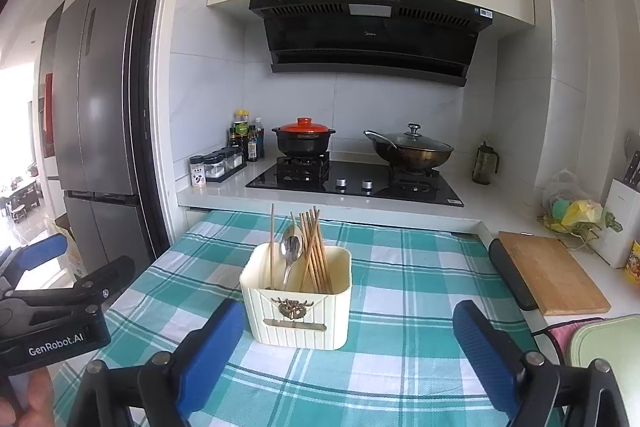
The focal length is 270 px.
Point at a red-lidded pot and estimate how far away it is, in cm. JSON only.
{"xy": [304, 139], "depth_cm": 95.0}
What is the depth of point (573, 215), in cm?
59.8
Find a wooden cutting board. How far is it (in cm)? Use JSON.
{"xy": [561, 288], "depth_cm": 41.9}
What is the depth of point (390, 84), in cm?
113.4
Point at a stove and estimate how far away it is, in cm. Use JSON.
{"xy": [304, 175], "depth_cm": 99.9}
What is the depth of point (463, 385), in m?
0.336
